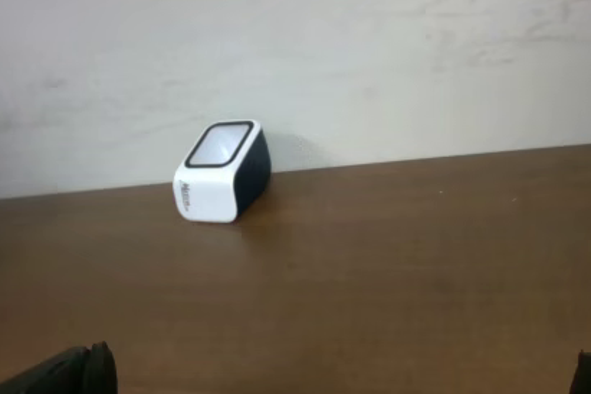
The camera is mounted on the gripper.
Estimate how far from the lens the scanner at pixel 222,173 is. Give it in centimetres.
~54.2cm
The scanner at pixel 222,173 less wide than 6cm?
no
